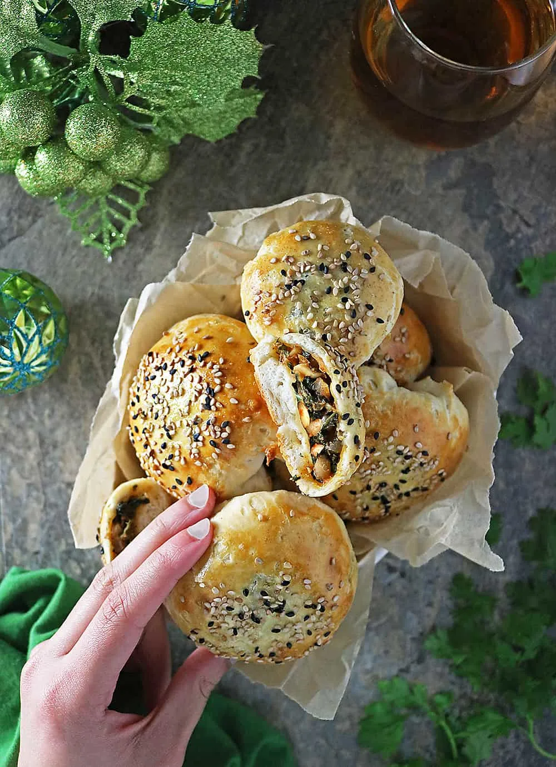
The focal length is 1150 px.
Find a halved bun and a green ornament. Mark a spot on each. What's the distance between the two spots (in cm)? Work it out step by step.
Halved bun: pixel (312, 410), depth ≈ 51.2 cm
Green ornament: pixel (92, 131), depth ≈ 59.9 cm
Offset across the image ≈ 18.2 cm
Depth offset = 59.9 - 51.2 = 8.7 cm
Straight-line distance = sqrt(offset across the image^2 + depth offset^2) = sqrt(18.2^2 + 8.7^2) = 20.2 cm
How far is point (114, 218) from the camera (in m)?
0.684
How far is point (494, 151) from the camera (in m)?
0.676
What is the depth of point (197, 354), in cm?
56.7
